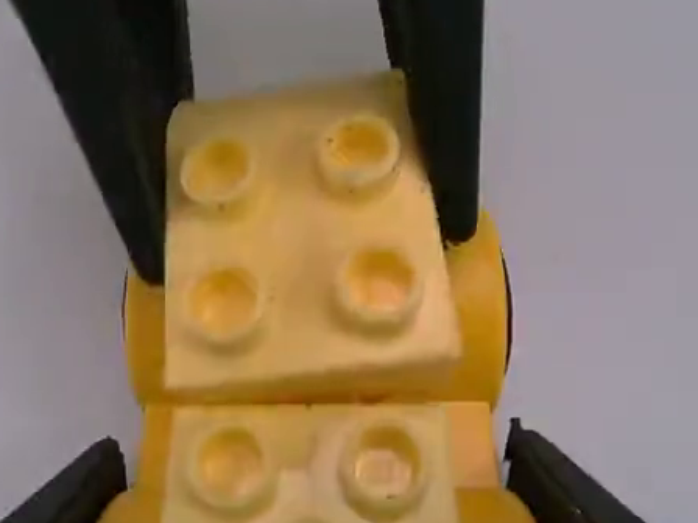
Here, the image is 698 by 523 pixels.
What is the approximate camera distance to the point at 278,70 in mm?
156

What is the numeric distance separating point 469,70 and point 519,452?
0.052 meters

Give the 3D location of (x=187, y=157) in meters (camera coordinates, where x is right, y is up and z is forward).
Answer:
(-0.021, 0.013, 0.077)

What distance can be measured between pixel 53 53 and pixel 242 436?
0.153 ft

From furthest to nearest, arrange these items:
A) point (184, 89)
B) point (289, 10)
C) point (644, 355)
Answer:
point (289, 10) > point (644, 355) > point (184, 89)

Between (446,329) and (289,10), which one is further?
(289,10)

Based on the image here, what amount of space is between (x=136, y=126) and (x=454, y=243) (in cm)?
4.3

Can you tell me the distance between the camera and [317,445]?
6.7 cm

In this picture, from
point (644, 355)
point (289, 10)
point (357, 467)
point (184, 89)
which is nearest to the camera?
point (357, 467)

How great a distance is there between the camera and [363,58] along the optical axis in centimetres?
15.9

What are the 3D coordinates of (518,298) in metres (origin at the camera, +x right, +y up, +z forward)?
(0.034, -0.007, 0.124)

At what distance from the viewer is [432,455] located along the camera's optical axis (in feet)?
0.218

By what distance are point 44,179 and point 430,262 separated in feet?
0.350

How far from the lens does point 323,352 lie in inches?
2.71

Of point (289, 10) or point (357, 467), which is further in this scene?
point (289, 10)

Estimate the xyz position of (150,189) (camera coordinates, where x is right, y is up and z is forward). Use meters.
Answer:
(-0.024, 0.009, 0.072)

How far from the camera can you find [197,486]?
0.064 meters

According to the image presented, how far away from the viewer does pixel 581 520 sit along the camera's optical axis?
6.7 centimetres

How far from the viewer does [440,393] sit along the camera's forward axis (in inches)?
3.03

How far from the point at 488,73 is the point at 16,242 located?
4.73 inches

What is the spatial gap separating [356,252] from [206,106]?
31 millimetres

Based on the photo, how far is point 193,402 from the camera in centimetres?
7.1
